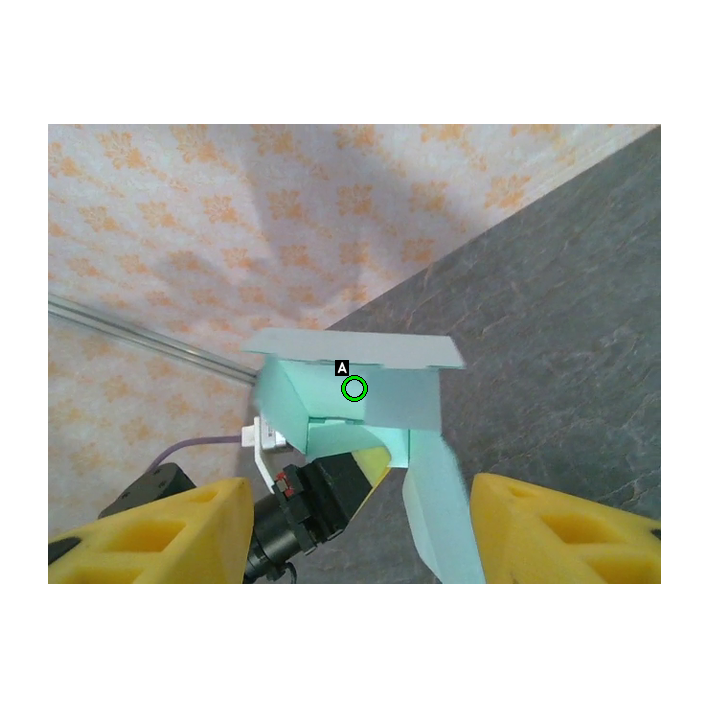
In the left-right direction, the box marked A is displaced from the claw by 0.3 centimetres to the left.
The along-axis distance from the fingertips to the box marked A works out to 14.1 centimetres.
